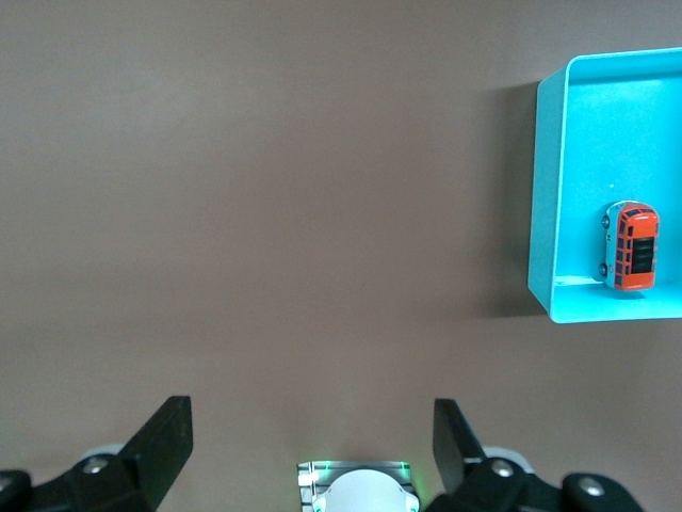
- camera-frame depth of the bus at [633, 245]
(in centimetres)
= 55.5
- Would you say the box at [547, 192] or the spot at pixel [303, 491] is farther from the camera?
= spot at pixel [303, 491]
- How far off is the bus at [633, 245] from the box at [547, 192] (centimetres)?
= 14.9
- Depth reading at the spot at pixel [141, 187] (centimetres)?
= 60.9
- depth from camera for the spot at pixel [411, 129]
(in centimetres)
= 57.6
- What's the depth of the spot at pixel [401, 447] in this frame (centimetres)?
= 70.7
